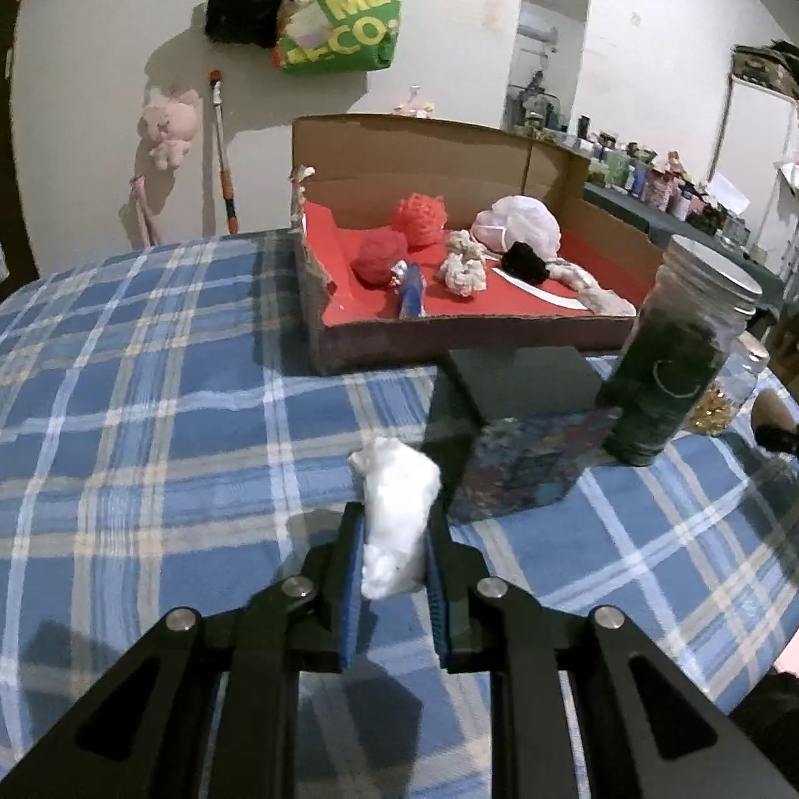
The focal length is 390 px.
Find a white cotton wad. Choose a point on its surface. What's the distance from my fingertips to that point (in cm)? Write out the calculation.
Where the fingertips would meet: at (392, 517), depth ≈ 13.1 cm
White cotton wad: at (400, 478), depth ≈ 11.3 cm
Ahead = object depth - fingertip depth = 11.3 - 13.1 = -1.8 cm
Right of the fingertips ≈ 0.2 cm
Down from the fingertips ≈ -1.6 cm
Straight-line distance = √(ahead² + right² + down²) = √((-1.8)² + 0.2² + (-1.6)²) = 2.4 cm
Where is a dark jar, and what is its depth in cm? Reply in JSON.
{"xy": [702, 301], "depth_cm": 13.0}
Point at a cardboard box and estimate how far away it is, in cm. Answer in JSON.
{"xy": [368, 162], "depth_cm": 35.6}
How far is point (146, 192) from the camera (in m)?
0.925
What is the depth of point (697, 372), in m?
0.149
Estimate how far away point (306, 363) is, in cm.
23.1
